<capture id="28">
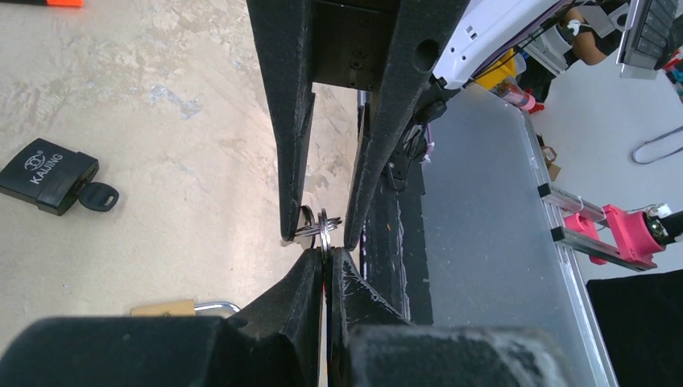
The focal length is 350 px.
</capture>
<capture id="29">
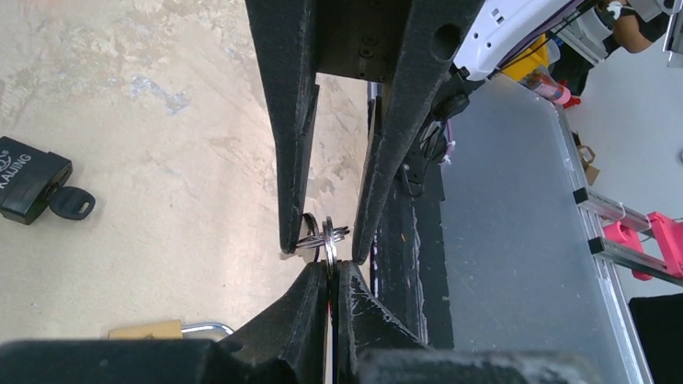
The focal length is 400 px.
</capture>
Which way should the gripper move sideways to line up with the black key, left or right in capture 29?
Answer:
left
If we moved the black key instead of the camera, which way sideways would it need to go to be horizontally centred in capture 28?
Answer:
right
